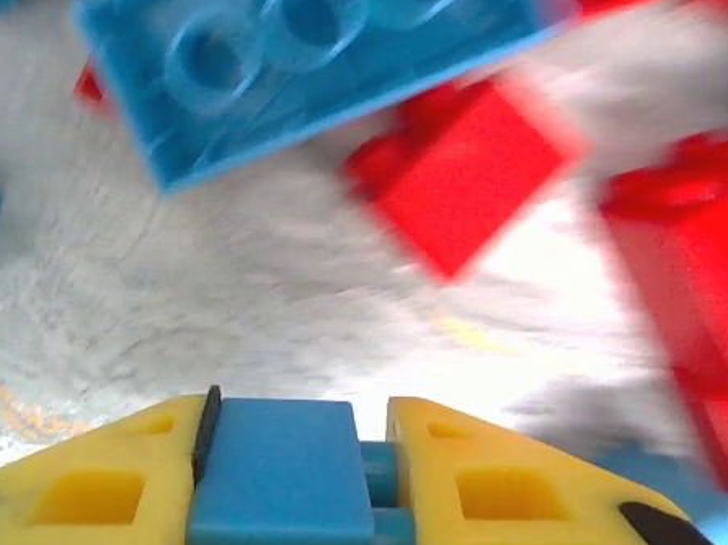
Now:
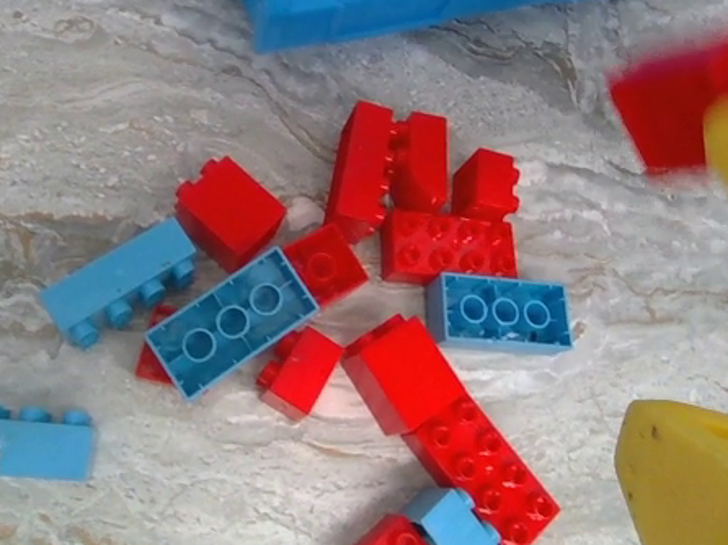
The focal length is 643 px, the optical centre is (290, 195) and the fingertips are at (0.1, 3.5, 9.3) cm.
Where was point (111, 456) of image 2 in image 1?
[24, 242]
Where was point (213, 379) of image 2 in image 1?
[240, 150]
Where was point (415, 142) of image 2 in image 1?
out of view
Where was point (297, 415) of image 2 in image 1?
[425, 264]
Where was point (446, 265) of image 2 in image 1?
out of view
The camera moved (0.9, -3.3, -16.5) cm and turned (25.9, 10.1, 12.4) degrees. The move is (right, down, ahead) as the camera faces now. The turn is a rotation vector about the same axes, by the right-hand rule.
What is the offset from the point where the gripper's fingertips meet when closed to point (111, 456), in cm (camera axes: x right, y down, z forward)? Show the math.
Same point in image 1: (24, 242)
Lens distortion: small
With the camera's turn undone = (24, 242) rotated by (-25.9, -10.1, -12.4) degrees = (-130, 685)
Shift in x = -130 - 111 = -241 px
Pixels from centre = -130 - 290 = -420 px
Depth = (focal length * move right - pixels from centre * move ahead) / shift = (643 * 0.9 - (-420) * (-16.5)) / (-241) = (578.7 - 6930) / (-241) = -6351.3 / (-241) = 26.4 cm
Right of the camera = (x - centre x) * depth / focal length = (111 - 290) * 26.4 / 643 = -7.3 cm
Down from the camera = (y - centre y) * depth / focal length = (456 - 195) * 26.4 / 643 = 10.7 cm
From the fingertips = (right, down, depth) - fingertips = (-7.3, 10.7, 26.4) - (0.1, 3.5, 9.3) = (-7.4, 7.2, 17.1) cm
Is that point where the fingertips would close? no
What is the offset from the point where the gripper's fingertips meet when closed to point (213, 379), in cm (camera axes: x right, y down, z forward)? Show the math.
Same point in image 1: (240, 150)
Lens distortion: small
With the camera's turn undone = (240, 150) rotated by (-25.9, -10.1, -12.4) degrees = (138, 483)
Shift in y = 483 - 379 = 104 px
Pixels from centre = 483 - 195 = 288 px
Depth = (focal length * move down - pixels from centre * move ahead) / shift = (643 * (-3.3) - 288 * (-16.5)) / 104 = (-2121.9 - (-4752)) / 104 = 2630.1 / 104 = 25.3 cm
Right of the camera = (x - centre x) * depth / focal length = (213 - 290) * 25.3 / 643 = -3.0 cm
Down from the camera = (y - centre y) * depth / focal length = (379 - 195) * 25.3 / 643 = 7.2 cm
From the fingertips = (right, down, depth) - fingertips = (-3.0, 7.2, 25.3) - (0.1, 3.5, 9.3) = (-3.1, 3.7, 16.0) cm
Is that point where the fingertips would close? no
